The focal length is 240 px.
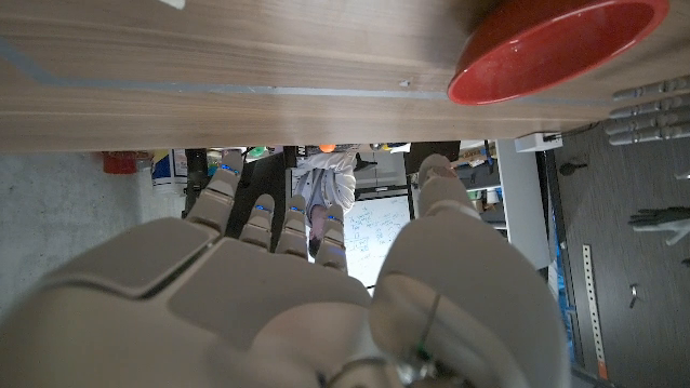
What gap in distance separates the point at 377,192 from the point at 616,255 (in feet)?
5.85

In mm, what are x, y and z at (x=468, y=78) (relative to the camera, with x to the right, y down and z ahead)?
(154, -133, 305)

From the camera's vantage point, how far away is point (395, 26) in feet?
0.80

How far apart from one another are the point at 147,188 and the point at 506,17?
124.6cm

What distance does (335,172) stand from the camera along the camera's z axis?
4.292 ft

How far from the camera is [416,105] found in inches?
17.65

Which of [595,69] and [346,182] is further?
[346,182]

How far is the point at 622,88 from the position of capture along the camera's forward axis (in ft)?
1.71

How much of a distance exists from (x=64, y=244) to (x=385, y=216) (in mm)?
2097

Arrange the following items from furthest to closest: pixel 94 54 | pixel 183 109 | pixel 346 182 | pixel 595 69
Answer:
pixel 346 182
pixel 595 69
pixel 183 109
pixel 94 54

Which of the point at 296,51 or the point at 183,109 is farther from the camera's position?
the point at 183,109

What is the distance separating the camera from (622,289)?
5.659 ft

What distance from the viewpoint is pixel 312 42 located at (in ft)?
0.81

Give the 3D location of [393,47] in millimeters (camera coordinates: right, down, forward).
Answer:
(54, -152, 274)

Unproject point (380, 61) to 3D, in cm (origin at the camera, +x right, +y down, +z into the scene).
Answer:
(4.2, -15.0, 29.7)

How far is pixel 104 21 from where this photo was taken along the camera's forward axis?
189 millimetres

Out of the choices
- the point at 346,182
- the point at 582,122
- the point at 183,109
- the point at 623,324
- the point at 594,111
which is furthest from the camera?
the point at 623,324

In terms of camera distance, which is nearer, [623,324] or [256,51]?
[256,51]

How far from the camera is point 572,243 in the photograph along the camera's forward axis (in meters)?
2.00

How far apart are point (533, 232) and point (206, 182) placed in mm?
2361

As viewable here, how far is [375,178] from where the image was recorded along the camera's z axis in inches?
94.45

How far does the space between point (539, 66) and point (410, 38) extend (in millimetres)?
162

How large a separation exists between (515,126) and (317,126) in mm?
595
